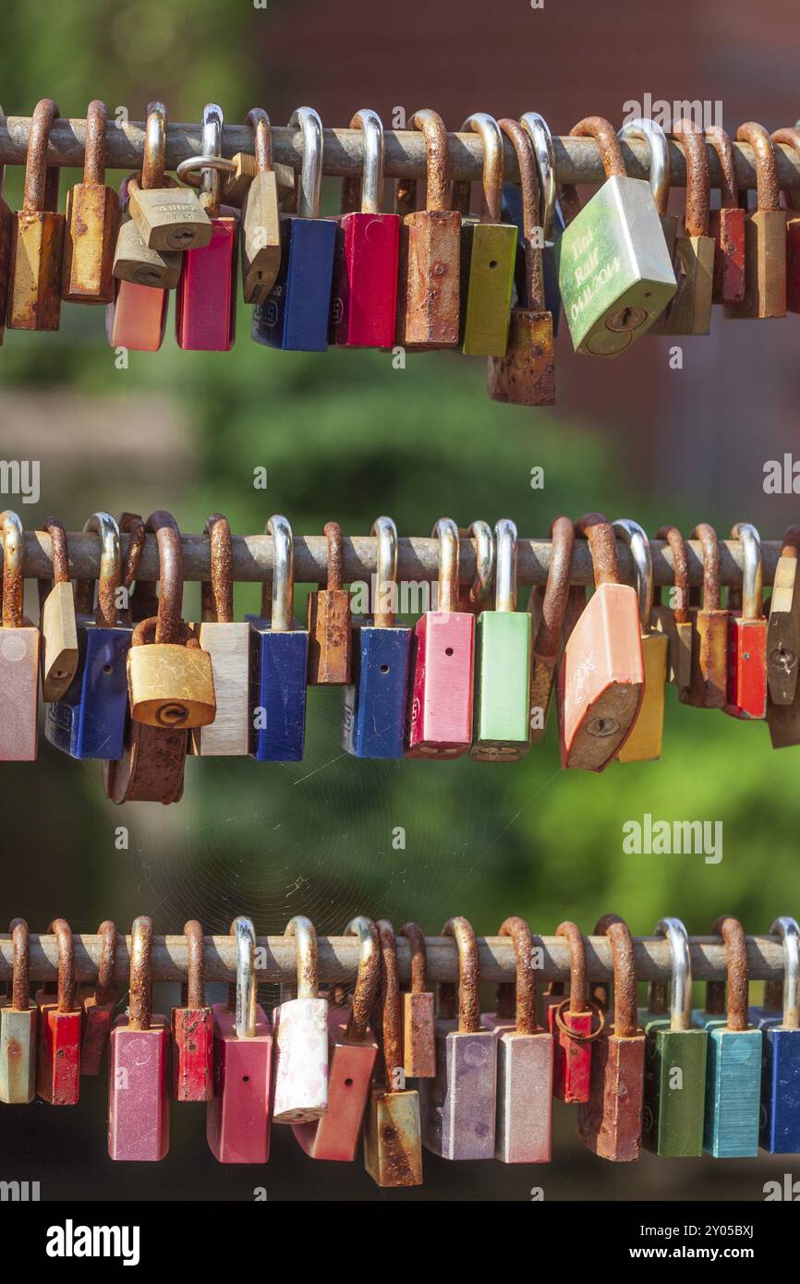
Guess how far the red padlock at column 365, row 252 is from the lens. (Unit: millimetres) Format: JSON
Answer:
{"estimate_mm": 673}
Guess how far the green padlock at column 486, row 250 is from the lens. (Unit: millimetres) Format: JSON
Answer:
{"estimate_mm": 679}
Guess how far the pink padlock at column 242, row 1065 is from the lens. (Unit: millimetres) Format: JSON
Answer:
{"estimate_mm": 679}
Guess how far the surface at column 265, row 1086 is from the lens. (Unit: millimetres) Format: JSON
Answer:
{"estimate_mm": 681}
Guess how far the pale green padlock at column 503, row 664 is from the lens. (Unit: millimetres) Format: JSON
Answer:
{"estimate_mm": 679}
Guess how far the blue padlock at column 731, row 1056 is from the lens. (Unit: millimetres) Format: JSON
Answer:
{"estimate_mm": 704}
